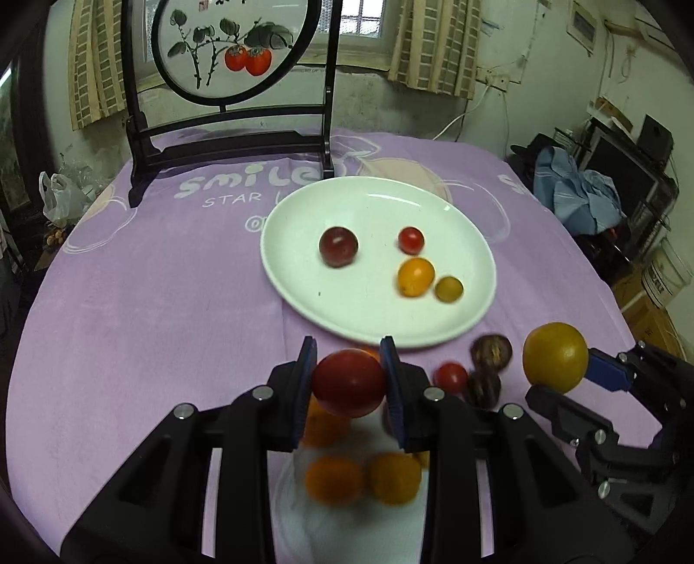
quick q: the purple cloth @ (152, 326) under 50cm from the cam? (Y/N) Y
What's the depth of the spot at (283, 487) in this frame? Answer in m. 0.142m
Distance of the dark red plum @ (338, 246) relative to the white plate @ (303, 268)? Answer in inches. 1.7in
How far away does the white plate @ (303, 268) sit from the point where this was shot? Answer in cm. 26.9cm
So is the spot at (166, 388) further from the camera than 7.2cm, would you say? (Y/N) Y
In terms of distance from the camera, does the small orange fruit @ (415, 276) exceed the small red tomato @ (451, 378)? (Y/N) Y
